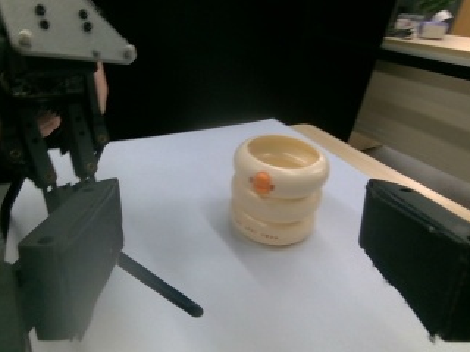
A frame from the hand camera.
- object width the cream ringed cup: 98 mm.
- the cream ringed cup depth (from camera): 311 mm.
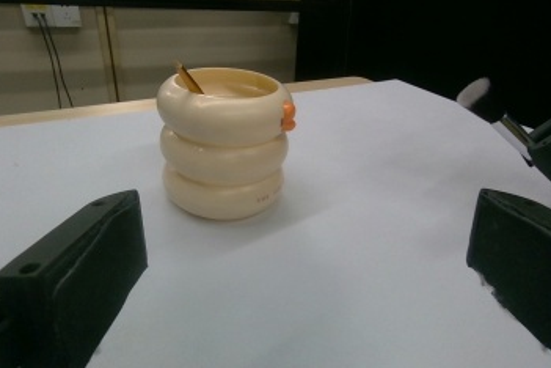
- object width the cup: 96 mm.
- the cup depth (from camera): 234 mm.
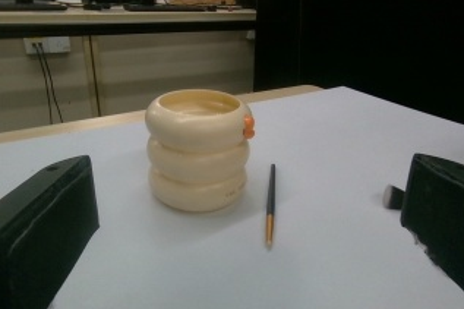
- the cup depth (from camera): 275 mm.
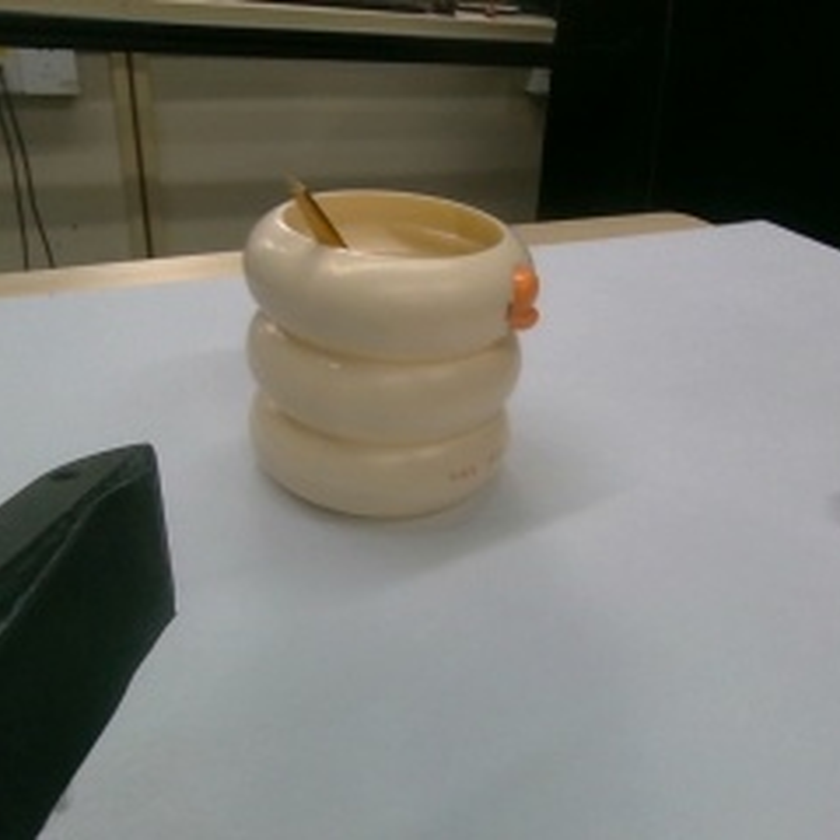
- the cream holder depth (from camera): 242 mm.
